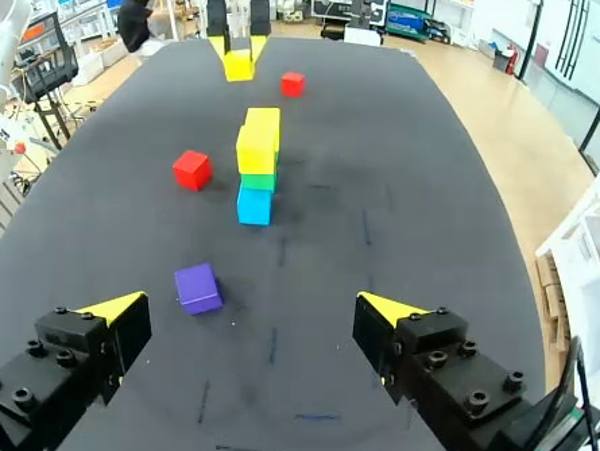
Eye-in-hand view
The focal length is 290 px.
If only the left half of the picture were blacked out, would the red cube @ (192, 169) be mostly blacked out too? yes
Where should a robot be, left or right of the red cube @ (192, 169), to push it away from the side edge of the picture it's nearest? left
